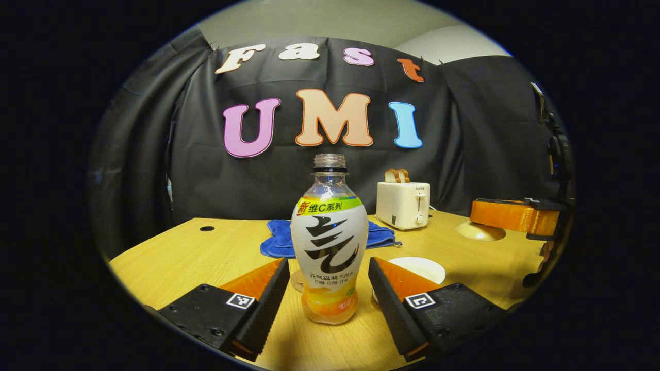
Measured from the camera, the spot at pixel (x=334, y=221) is 10.7 cm away.
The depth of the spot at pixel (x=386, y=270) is 11.2 cm.
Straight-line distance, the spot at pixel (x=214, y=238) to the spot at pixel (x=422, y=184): 65.1 cm.
